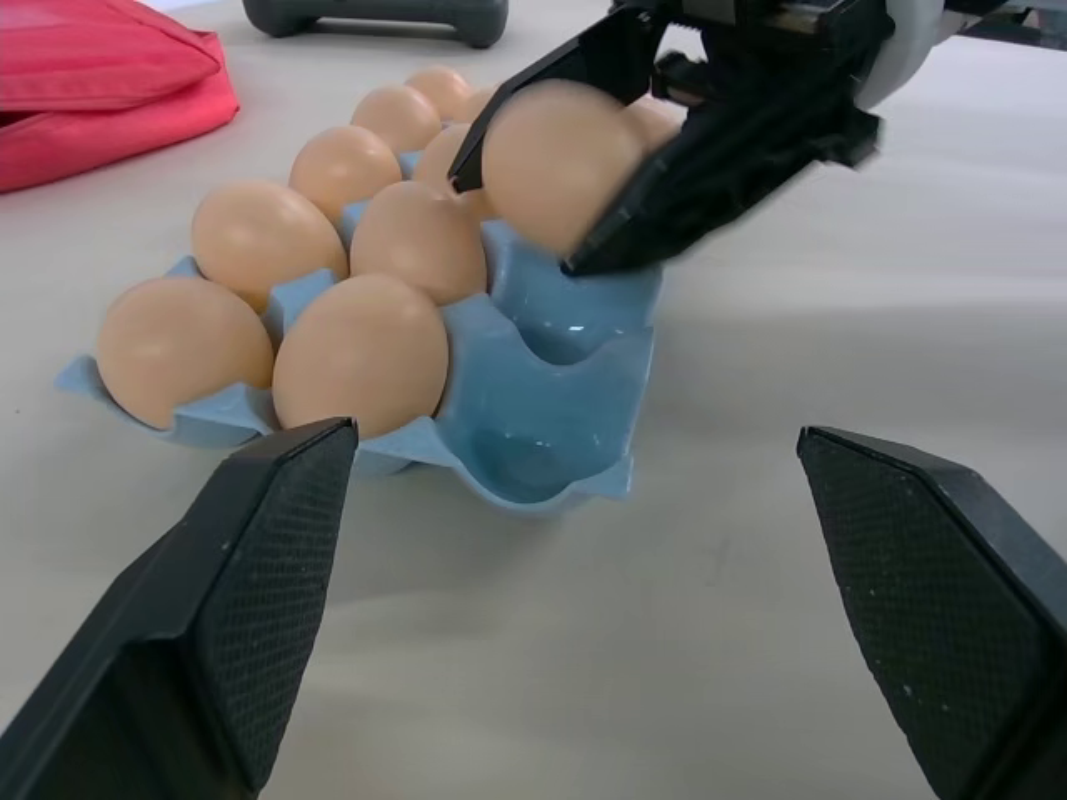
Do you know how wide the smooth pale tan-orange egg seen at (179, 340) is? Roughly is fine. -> 4 centimetres
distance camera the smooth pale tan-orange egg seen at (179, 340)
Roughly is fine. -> 15 centimetres
